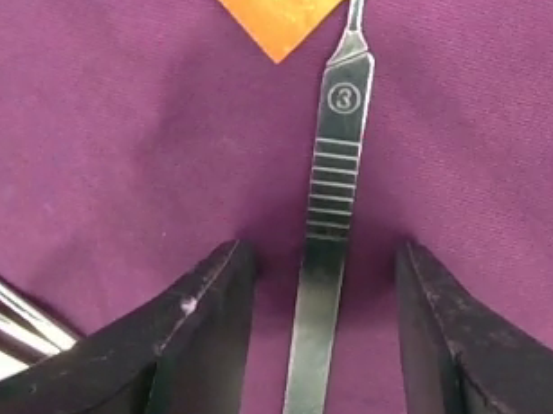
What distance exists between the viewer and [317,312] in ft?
0.50

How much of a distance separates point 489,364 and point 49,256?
0.343 ft

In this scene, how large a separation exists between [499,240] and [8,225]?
102mm

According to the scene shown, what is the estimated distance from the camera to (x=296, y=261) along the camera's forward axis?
0.491 feet

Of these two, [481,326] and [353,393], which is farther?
[353,393]

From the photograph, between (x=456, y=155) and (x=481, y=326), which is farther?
(x=456, y=155)

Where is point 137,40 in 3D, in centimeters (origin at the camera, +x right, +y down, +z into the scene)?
(-2.6, -3.1, 13.5)

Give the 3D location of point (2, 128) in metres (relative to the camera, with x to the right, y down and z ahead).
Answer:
(-0.054, -0.016, 0.145)

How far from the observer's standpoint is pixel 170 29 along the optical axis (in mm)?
133

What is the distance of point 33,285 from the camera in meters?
0.16

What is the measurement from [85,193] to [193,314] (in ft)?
0.18

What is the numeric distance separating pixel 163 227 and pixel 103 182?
0.01 metres

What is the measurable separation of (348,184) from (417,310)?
0.146ft

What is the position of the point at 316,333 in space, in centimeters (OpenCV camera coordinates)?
(0.9, 2.8, 15.5)

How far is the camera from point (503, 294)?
14.6 cm

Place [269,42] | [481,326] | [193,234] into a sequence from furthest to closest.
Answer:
1. [193,234]
2. [269,42]
3. [481,326]

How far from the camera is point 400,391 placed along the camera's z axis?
0.07 metres

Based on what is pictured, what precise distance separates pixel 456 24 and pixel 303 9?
0.03 m

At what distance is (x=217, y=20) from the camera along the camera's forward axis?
0.13m

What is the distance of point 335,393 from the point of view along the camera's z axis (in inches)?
6.35

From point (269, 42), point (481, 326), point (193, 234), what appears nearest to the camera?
point (481, 326)

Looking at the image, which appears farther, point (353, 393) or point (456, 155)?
point (353, 393)

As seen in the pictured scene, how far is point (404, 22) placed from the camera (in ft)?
0.42
